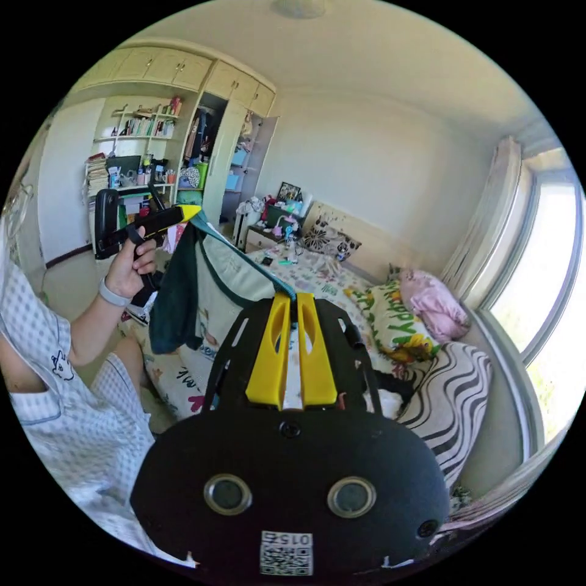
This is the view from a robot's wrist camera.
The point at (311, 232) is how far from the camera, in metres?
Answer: roughly 1.88 m
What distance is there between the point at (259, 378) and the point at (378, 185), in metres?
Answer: roughly 2.23 m
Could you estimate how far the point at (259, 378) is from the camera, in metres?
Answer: roughly 0.06 m
